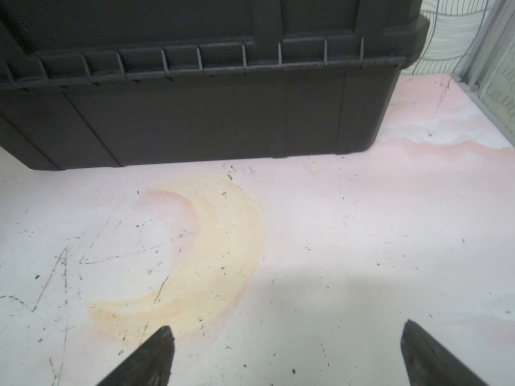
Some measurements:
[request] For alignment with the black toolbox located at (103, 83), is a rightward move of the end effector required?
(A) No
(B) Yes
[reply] A
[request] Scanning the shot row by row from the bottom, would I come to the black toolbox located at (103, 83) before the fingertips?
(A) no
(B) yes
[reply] A
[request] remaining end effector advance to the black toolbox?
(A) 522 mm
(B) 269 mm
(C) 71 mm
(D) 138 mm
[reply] D
